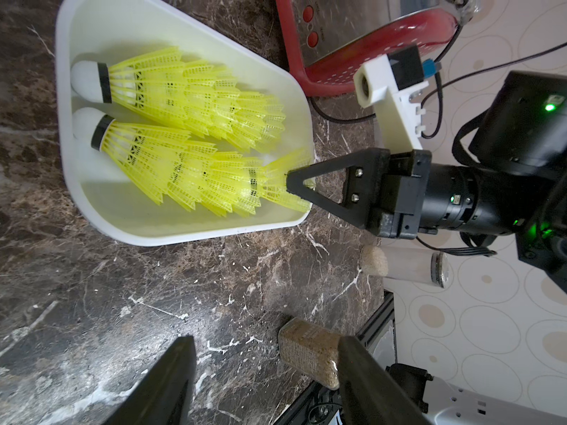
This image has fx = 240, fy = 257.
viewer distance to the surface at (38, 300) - 6.1 inches
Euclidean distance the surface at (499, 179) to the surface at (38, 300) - 14.6 inches
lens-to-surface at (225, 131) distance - 9.3 inches
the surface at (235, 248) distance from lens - 11.4 inches
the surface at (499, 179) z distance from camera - 8.5 inches
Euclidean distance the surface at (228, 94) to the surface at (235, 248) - 6.4 inches
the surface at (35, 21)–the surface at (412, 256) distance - 23.7 inches
